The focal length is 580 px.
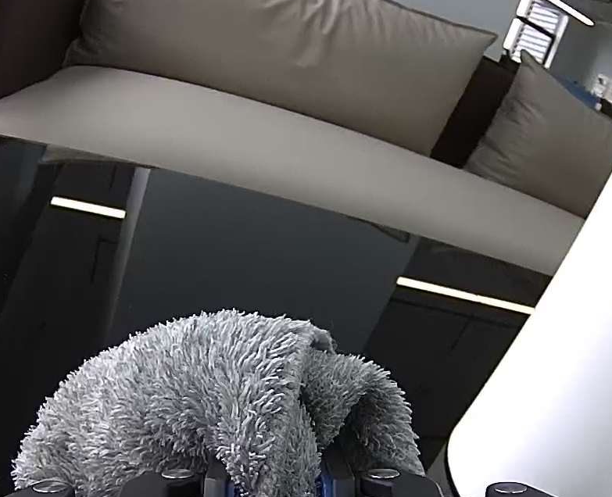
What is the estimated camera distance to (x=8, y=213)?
0.400m

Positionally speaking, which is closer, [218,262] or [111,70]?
[218,262]

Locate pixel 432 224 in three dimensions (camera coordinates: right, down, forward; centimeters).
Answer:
(21.6, -4.3, 97.9)

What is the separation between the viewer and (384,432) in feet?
0.447

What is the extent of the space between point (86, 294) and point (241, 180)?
542mm

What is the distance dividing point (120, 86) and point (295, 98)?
460 mm

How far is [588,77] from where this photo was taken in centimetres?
668.3

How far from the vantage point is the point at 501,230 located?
105.7cm

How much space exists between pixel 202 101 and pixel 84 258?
81.5cm

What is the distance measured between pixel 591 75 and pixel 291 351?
7863mm

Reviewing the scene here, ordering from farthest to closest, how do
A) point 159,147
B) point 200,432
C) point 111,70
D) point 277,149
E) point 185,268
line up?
point 111,70 > point 277,149 > point 159,147 > point 185,268 > point 200,432

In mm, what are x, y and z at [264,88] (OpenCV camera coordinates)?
(-96, -385, 1359)

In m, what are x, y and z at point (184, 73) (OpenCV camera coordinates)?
(-0.280, -0.416, 1.303)

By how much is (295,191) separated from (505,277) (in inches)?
14.61

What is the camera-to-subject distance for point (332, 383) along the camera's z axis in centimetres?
12.7

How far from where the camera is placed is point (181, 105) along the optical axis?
41.52 inches

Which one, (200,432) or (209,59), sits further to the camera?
(209,59)

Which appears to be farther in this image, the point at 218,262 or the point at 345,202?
the point at 345,202

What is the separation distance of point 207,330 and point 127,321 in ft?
0.724

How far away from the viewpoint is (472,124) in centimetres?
172.1

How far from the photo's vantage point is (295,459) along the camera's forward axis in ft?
0.367

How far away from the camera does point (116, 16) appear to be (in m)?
1.218

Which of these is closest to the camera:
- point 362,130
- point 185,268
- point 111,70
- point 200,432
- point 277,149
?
point 200,432
